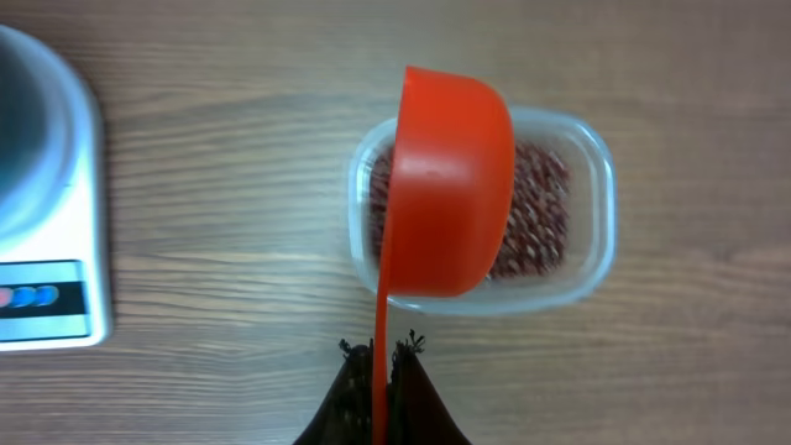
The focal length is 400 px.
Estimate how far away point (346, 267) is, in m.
0.30
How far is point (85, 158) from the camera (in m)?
0.27
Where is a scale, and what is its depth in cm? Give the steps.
Position in the image: (56, 315)
Edges: (55, 55), (55, 347)
Size in pixels = 347 − 55 = 292 px
Real size ≈ 20.0 cm
Depth = focal length × real size ÷ size in pixels = 400 × 20.0 ÷ 292 = 27.4 cm
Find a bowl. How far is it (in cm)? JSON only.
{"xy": [550, 129], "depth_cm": 24.7}
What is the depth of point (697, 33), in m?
0.32
